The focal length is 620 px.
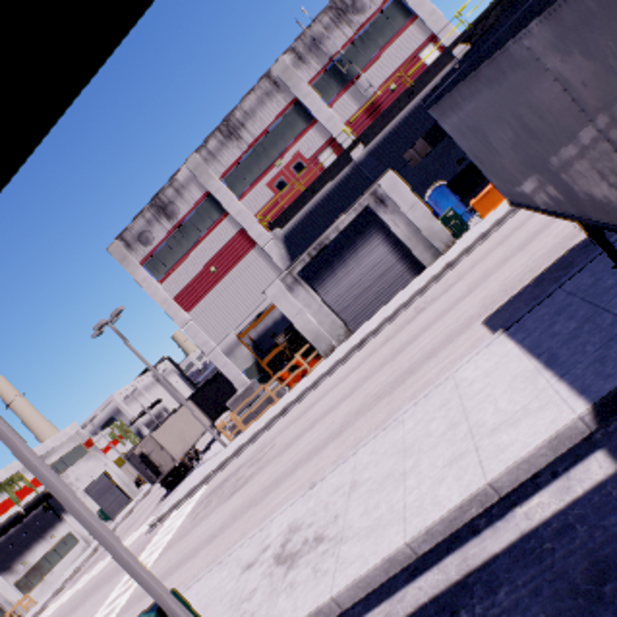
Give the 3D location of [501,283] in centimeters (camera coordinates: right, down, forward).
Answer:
(519, -63, 1701)

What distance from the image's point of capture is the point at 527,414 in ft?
26.0

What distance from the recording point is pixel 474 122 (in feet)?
32.9

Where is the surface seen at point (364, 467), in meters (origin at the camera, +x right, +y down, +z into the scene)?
(1.03, 2.96, 11.32)

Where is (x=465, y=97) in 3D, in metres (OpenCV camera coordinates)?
(2.24, -3.00, 9.26)

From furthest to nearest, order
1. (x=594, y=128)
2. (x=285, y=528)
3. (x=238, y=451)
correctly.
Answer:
(x=238, y=451), (x=285, y=528), (x=594, y=128)

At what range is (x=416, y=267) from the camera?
3218 cm

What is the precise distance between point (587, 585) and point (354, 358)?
2120cm

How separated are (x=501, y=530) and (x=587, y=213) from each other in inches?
168

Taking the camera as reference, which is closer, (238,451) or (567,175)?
(567,175)

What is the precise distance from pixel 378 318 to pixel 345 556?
2214 centimetres

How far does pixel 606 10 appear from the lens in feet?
13.5

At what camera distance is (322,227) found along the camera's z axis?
40.3m

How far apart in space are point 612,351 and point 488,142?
420 cm

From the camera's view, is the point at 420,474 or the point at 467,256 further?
the point at 467,256

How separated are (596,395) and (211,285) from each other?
3630cm

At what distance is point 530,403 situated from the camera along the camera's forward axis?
8154 millimetres

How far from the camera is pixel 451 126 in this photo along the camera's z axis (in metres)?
12.1

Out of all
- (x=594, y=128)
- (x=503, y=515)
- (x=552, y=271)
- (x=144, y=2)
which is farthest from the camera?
(x=552, y=271)

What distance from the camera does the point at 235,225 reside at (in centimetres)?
4104

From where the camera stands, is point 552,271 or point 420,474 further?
point 552,271

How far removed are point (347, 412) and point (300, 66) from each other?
2743cm

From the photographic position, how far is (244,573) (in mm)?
11360
